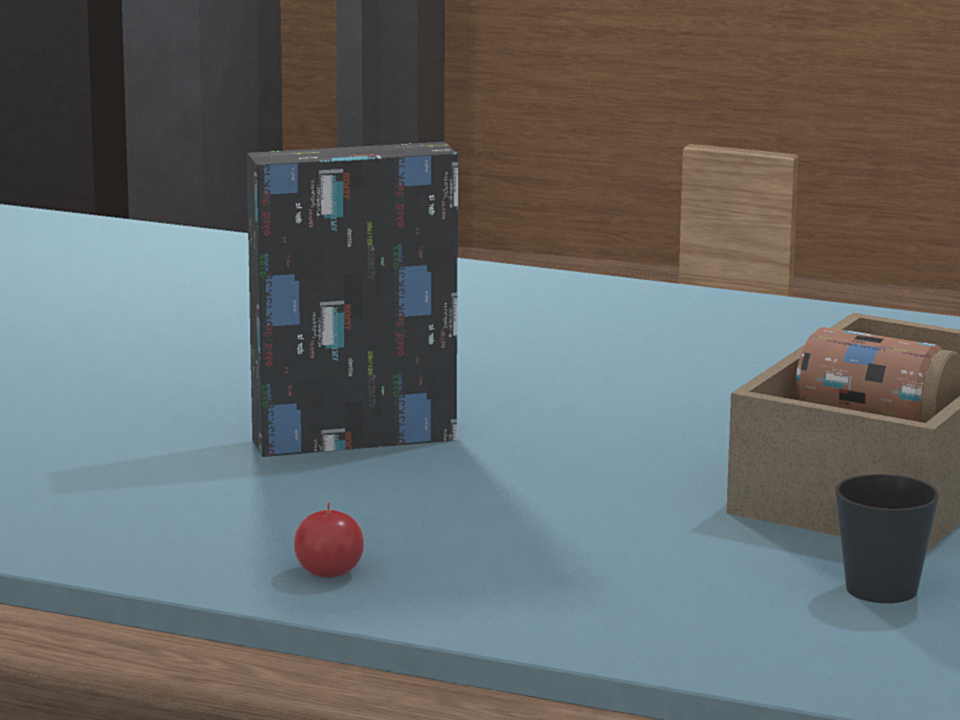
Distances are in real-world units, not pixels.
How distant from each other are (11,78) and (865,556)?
2.58m

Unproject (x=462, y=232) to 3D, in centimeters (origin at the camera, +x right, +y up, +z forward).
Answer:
(-3.7, 26.9, 584.9)

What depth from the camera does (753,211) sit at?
194.00 inches

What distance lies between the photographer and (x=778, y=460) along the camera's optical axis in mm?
2581

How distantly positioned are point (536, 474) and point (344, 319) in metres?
0.24

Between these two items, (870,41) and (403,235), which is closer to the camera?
(403,235)

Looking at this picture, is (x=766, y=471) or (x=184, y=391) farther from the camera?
(x=184, y=391)

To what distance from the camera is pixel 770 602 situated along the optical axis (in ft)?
7.94

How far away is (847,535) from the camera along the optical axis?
2413 millimetres

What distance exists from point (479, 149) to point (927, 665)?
11.731 feet

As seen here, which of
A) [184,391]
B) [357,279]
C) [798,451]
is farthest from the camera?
[184,391]

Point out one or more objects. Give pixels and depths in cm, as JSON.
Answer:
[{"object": "cup", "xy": [884, 534], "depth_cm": 238.9}]

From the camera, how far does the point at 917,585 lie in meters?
2.43

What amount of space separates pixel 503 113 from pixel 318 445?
3.04 m

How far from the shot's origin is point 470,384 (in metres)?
2.98

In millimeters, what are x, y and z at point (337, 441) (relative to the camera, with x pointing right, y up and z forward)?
(-143, -82, 2778)

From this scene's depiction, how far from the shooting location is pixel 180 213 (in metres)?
3.90

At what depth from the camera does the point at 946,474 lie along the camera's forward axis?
254.6 cm
